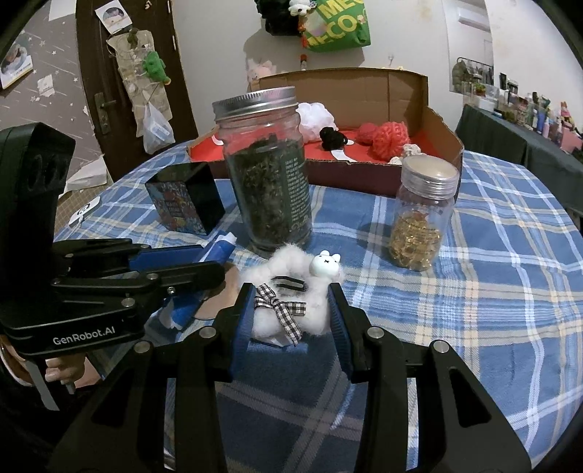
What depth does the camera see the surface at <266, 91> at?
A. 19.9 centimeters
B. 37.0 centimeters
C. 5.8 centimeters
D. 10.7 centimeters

D. 10.7 centimeters

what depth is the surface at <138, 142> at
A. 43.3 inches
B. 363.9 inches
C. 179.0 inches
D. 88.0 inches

A. 43.3 inches

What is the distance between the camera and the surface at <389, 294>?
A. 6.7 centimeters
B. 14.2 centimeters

B. 14.2 centimeters

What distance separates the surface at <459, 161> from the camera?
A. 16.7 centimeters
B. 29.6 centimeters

A. 16.7 centimeters

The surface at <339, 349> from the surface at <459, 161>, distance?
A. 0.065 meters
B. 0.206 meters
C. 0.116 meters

B. 0.206 meters

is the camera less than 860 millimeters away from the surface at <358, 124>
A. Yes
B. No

A. Yes

